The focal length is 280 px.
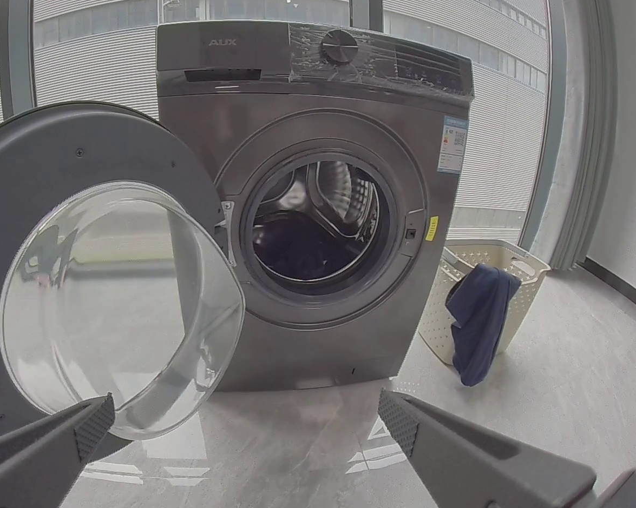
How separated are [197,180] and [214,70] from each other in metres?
0.185

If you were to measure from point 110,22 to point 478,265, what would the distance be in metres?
1.564

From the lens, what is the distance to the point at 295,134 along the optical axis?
1.501 ft

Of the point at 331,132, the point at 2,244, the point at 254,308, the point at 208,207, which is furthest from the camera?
the point at 254,308

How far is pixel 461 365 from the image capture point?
0.790 m

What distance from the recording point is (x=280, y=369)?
675mm

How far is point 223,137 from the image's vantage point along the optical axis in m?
0.421

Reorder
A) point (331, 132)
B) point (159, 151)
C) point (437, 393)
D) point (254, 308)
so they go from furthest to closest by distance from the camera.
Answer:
point (437, 393) > point (254, 308) > point (331, 132) > point (159, 151)

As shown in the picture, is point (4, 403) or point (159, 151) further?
point (159, 151)

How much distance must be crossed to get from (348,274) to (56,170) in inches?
23.23

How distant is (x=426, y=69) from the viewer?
45.9 cm

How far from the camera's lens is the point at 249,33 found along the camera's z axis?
0.360m

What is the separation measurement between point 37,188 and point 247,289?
43.9 cm

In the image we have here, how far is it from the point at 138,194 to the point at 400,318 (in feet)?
2.089

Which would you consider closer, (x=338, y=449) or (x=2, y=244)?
(x=2, y=244)

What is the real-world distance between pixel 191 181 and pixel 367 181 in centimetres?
35.7

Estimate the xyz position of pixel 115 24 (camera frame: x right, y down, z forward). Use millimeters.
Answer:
(-742, -960, 736)

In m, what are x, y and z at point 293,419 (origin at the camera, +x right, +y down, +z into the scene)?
(-0.046, 0.420, 0.658)

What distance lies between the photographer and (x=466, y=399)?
0.775 meters

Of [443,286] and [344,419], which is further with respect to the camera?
[443,286]

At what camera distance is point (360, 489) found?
513 millimetres

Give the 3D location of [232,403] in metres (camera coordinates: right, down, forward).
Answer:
(-0.208, 0.398, 0.663)

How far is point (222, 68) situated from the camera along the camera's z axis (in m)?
0.366
